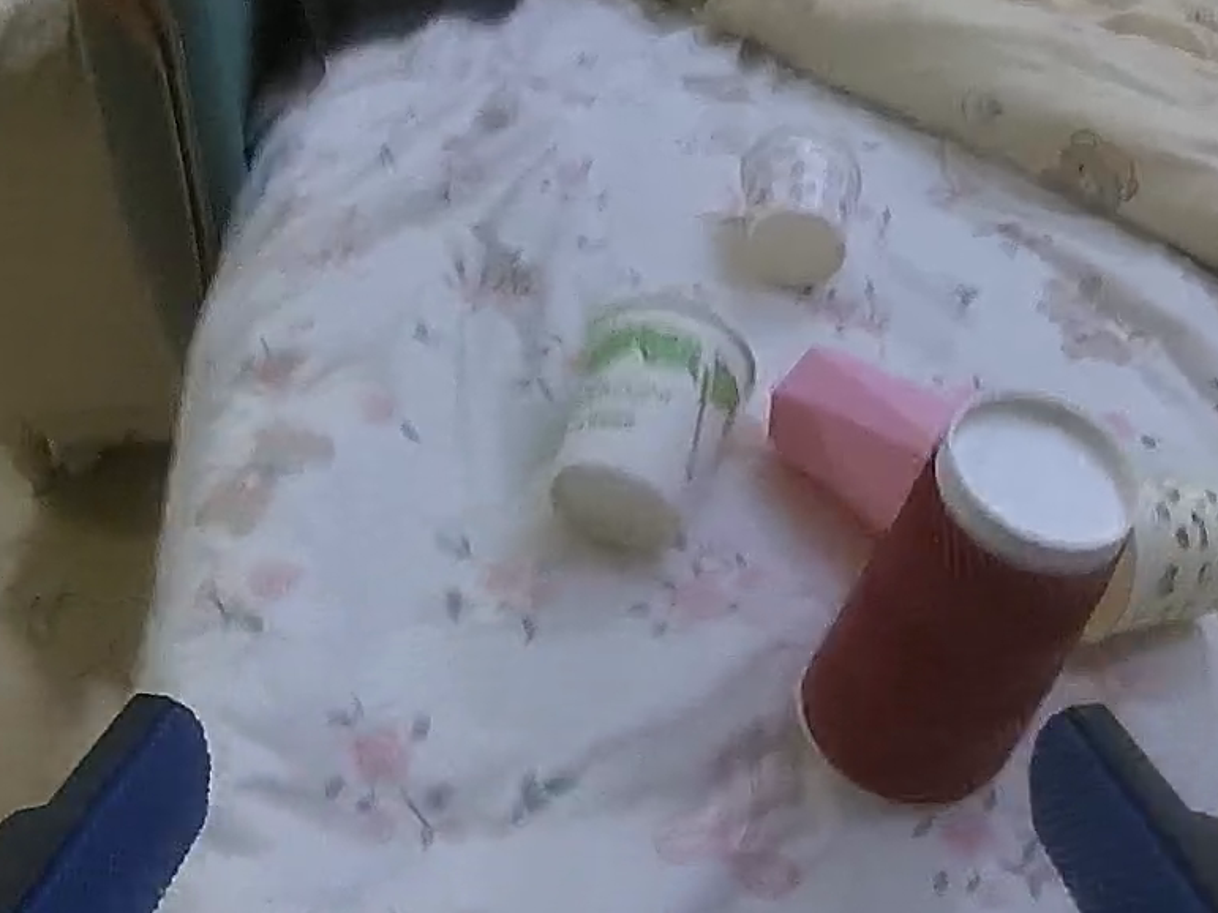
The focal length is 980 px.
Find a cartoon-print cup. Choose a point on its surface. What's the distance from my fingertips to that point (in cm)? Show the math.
Where the fingertips would meet: at (613, 683), depth: about 13.1 cm
Cartoon-print cup: at (667, 375), depth: about 36.6 cm
Forward = object depth - fingertip depth = 36.6 - 13.1 = 23.5 cm
Right of the fingertips: about 2.0 cm
Down from the fingertips: about -5.5 cm
Total distance = sqrt(forward^2 + right^2 + down^2) = sqrt(23.5^2 + 2.0^2 + (-5.5)^2) = 24.2 cm
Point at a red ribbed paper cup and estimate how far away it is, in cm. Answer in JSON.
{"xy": [947, 645], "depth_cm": 25.6}
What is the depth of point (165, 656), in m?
0.319
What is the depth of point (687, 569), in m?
0.369
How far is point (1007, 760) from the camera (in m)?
0.297
